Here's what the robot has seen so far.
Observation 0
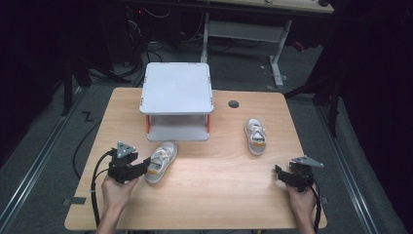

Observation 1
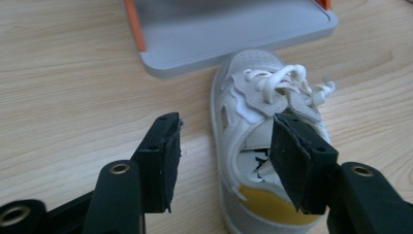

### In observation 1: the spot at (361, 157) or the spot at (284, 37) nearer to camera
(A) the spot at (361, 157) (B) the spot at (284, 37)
(A)

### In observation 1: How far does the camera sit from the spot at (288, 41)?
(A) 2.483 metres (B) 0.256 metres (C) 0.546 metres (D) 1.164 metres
(B)

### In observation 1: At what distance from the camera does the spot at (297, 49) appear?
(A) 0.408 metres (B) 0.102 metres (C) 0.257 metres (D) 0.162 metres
(C)

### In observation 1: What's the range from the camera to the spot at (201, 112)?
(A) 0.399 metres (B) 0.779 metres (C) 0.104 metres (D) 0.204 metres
(D)

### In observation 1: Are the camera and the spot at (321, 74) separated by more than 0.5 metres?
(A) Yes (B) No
(B)

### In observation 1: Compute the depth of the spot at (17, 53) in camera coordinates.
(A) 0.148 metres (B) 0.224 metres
(B)

